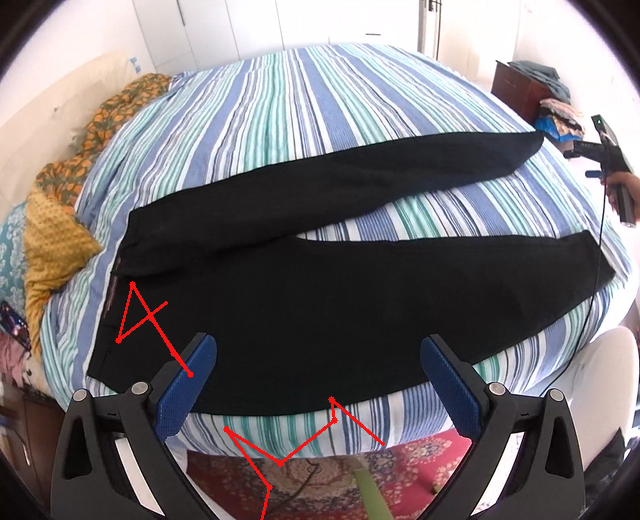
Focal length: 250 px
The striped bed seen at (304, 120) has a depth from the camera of 50.5 centimeters.
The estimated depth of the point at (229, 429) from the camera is 20.5 centimeters.
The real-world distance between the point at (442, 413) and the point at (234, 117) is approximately 76.6 centimeters.
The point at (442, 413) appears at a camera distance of 20.1 centimeters.
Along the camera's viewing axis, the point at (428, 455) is 50.3 centimeters out.
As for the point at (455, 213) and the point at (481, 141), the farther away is the point at (481, 141).
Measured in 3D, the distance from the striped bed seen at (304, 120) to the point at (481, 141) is 40.3 centimeters.
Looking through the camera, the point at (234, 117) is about 57.0 centimeters away.
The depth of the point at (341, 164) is 39.8 centimeters.
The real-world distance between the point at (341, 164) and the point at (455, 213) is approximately 20.5 centimeters.
